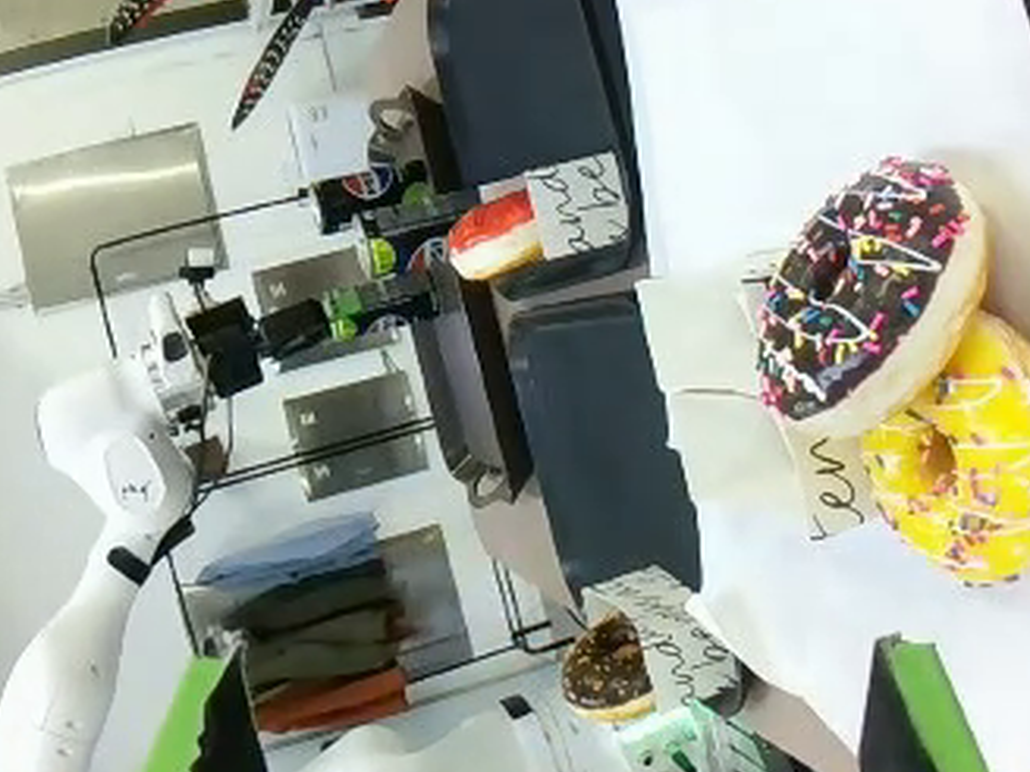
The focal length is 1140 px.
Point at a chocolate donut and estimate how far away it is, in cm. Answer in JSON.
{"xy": [877, 290], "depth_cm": 31.5}
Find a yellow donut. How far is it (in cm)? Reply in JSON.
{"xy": [975, 462], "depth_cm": 33.5}
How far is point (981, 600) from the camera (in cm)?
37.6
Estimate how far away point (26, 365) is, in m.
4.343
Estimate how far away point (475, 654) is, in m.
4.816
